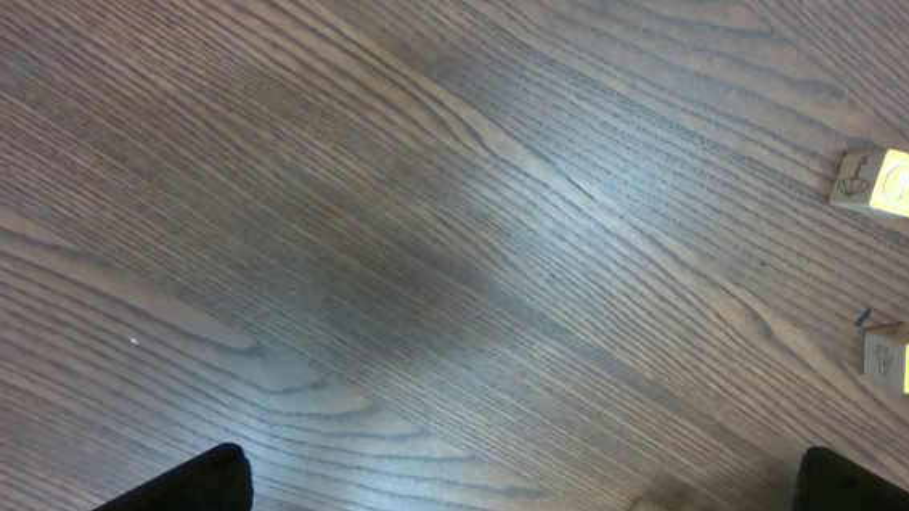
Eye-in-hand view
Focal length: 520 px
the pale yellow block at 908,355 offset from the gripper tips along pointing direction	17 centimeters.
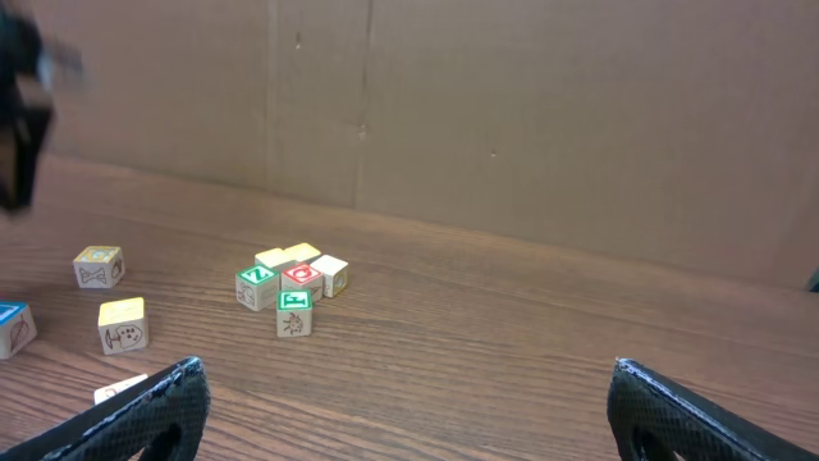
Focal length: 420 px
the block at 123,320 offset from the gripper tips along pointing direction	19 centimeters.
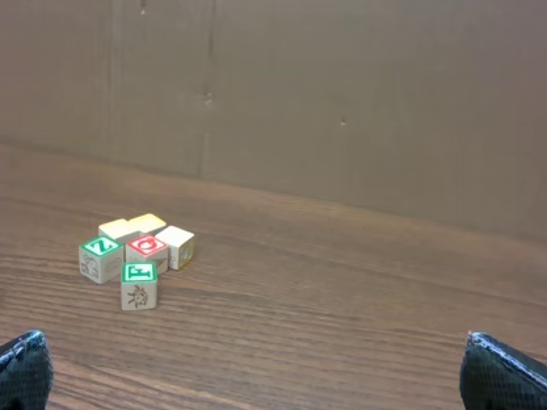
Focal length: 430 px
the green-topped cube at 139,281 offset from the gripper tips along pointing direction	23 centimeters.
